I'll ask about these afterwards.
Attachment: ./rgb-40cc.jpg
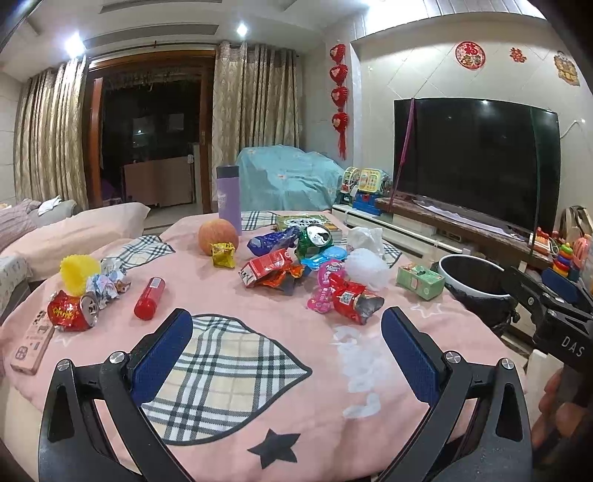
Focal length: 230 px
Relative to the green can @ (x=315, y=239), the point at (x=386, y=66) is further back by 987 mm.
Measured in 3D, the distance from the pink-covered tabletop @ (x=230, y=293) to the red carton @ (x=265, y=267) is 73 mm.
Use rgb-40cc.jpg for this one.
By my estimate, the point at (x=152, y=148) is 3000 mm from the camera.
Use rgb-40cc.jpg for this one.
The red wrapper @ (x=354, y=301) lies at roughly 274 mm from the camera.
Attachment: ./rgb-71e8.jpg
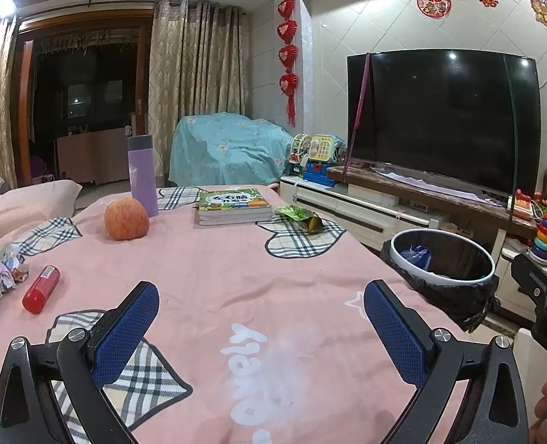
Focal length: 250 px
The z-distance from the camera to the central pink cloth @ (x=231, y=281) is 329 mm.
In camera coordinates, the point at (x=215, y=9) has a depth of 1966 mm.
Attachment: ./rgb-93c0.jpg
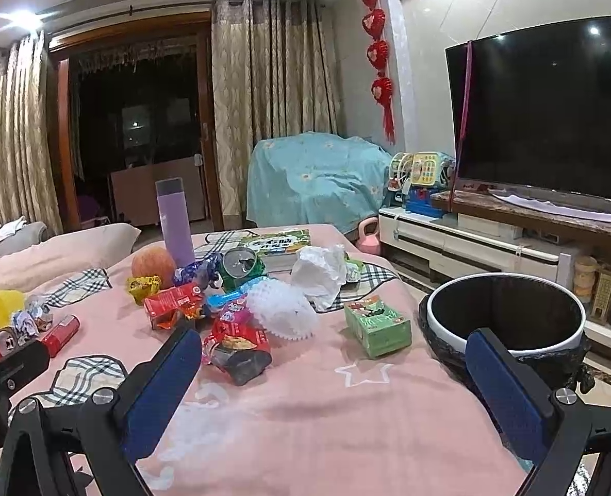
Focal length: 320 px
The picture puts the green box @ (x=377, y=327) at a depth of 312 mm.
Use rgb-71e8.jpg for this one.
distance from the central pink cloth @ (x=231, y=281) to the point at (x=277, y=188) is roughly 1665 mm
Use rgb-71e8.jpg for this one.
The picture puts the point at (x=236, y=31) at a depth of 2212 mm.
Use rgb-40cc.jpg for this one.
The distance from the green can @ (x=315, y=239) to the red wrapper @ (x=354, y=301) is 177 mm.
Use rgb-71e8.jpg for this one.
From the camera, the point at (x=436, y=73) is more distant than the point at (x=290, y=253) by 521 mm.
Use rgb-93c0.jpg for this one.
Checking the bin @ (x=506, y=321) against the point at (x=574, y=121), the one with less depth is the bin @ (x=506, y=321).
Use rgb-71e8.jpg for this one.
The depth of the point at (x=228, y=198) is 602 mm.
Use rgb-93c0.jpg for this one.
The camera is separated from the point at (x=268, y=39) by 2319 mm.
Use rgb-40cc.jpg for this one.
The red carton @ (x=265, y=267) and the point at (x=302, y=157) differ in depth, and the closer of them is the red carton @ (x=265, y=267).
